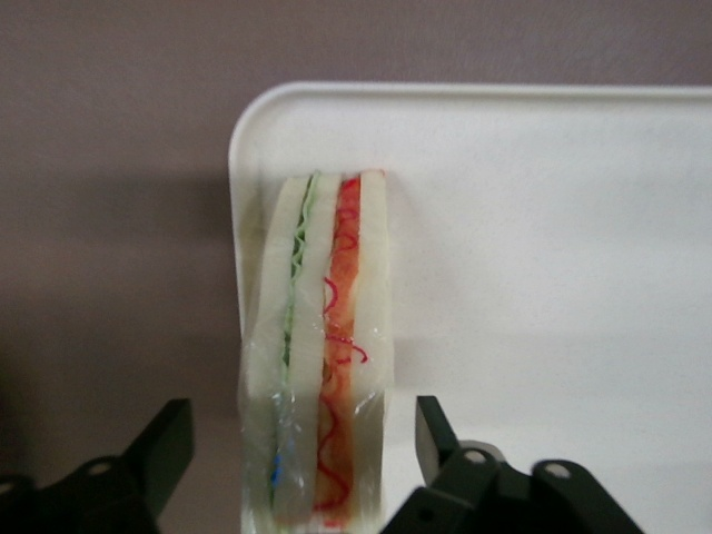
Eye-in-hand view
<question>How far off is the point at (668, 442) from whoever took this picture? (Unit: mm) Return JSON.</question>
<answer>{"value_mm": 239}</answer>
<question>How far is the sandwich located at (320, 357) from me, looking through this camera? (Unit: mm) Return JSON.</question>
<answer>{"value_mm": 142}</answer>
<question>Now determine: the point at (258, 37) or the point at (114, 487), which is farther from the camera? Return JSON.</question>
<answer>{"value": "point at (258, 37)"}</answer>
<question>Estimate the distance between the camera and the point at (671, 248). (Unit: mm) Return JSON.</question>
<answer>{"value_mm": 209}</answer>
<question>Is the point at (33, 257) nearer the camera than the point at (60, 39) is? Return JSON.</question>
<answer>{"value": false}</answer>
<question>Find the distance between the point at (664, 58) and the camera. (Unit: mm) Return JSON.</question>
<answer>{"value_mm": 186}</answer>
